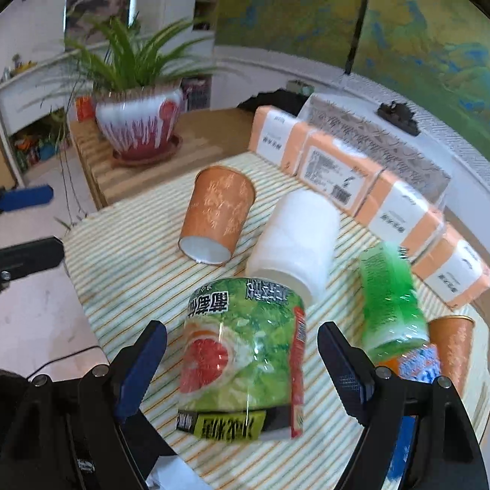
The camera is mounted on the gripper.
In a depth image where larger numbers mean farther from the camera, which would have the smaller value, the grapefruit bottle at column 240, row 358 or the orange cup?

the grapefruit bottle

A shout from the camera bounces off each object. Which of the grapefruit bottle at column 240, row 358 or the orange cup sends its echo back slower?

the orange cup

